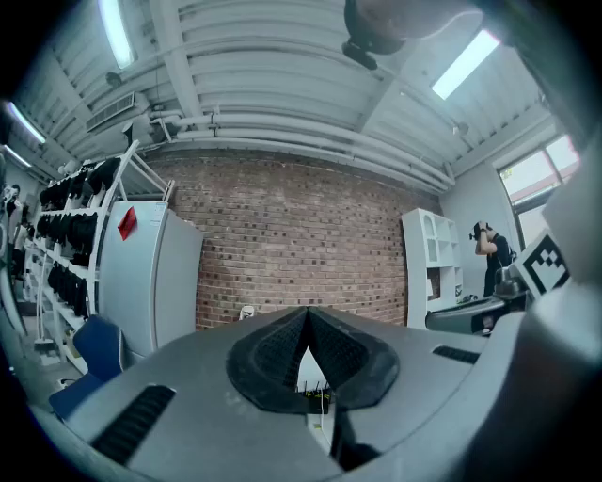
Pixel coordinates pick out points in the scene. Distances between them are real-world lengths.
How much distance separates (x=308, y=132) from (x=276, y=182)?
61.9 centimetres

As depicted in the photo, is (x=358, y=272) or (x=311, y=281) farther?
(x=358, y=272)

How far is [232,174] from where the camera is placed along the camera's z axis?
4.212 ft

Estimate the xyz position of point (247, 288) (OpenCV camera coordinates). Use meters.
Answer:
(-0.452, 0.412, 1.076)

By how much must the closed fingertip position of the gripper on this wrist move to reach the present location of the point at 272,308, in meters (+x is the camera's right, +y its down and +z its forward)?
(-0.261, 0.523, 0.966)

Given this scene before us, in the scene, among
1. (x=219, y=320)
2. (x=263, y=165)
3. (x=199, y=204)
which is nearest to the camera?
(x=219, y=320)

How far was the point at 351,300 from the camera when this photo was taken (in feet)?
3.992

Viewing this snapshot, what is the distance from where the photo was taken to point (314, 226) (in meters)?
1.321

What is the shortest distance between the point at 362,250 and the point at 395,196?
0.993 meters

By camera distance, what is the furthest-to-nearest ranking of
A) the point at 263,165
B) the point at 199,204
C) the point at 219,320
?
the point at 263,165, the point at 199,204, the point at 219,320

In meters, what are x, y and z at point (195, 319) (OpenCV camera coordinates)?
(-0.848, 0.642, 0.861)

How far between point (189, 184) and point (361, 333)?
5.699 feet

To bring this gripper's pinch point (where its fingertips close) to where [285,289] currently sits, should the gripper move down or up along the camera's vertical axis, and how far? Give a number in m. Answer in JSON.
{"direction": "down", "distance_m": 0.376}

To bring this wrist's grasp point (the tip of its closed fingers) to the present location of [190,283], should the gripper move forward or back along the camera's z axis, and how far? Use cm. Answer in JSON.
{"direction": "forward", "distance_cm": 72.9}

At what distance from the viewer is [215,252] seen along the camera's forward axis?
108.8 centimetres

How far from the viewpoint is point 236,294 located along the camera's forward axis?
104.7cm

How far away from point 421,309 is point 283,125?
2.225m

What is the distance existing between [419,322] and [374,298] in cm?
56.1

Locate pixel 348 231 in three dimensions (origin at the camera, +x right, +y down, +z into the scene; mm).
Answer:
(456, -71, 1383)

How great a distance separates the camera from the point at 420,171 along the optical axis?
1496 mm

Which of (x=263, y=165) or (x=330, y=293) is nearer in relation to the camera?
(x=330, y=293)

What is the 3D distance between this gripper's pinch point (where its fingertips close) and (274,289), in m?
1.101

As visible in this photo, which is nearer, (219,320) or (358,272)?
(219,320)

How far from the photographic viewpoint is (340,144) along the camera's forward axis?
1.306 meters

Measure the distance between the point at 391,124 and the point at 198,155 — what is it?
7.516 feet

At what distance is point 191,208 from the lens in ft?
3.684

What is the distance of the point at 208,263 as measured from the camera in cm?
105.4
